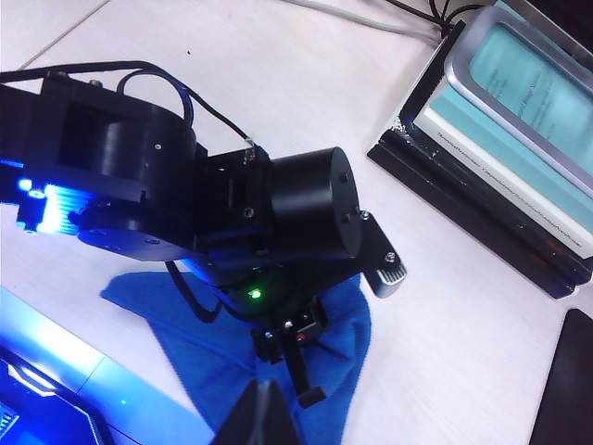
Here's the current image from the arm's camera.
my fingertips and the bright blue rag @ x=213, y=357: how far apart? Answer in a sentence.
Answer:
The distance separating the bright blue rag @ x=213, y=357 from the fingertips is 29.2 cm.
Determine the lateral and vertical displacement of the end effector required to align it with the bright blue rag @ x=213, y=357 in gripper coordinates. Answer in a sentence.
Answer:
To line the gripper up with the bright blue rag @ x=213, y=357 in its own frame, it should move 7.2 cm left and 21.2 cm down.
